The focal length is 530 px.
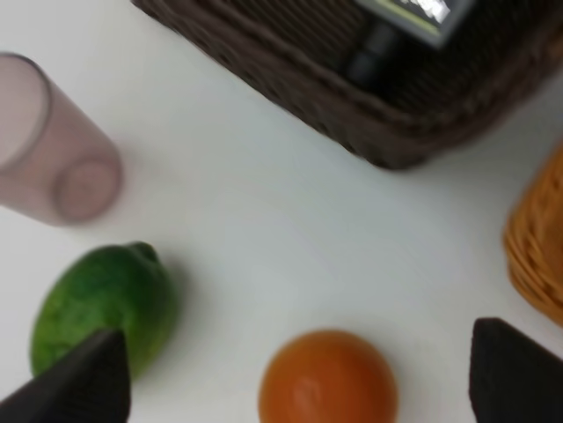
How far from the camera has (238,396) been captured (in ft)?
0.938

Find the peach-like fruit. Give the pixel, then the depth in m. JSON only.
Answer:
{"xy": [328, 378], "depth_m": 0.244}

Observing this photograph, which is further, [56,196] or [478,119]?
[56,196]

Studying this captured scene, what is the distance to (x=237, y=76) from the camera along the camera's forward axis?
332mm

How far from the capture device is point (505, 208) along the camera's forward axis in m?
0.295

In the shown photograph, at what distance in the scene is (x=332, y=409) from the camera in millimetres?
239

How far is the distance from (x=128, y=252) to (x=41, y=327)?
5.5cm

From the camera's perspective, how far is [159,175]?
0.324 m

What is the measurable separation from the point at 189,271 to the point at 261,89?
11.7 centimetres

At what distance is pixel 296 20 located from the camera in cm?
35.1

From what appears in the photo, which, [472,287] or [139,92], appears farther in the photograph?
[139,92]

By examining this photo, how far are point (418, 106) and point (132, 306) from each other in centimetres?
19.6

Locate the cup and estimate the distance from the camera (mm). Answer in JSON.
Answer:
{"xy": [44, 140], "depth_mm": 267}

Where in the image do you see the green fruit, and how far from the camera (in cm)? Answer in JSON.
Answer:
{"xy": [97, 305], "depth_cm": 26.0}

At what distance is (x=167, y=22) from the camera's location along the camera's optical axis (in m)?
0.339

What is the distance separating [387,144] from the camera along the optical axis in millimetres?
244

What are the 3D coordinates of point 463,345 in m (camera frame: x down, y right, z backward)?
(0.068, 0.095, -0.279)

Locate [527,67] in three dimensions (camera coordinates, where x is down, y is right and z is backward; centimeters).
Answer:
(-6.4, 10.6, -23.1)

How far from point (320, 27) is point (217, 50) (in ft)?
0.245

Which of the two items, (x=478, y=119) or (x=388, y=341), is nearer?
(x=478, y=119)
